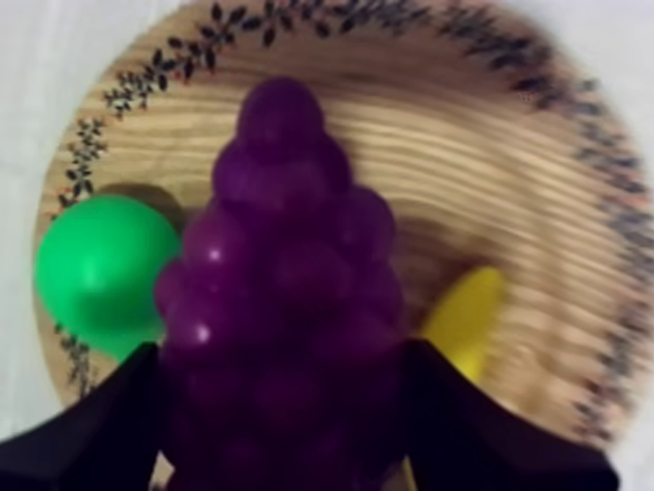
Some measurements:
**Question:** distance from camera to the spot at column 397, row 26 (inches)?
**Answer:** 7.5 inches

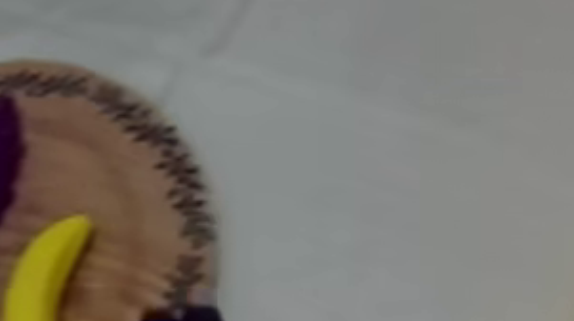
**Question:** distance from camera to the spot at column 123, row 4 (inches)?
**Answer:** 22.3 inches

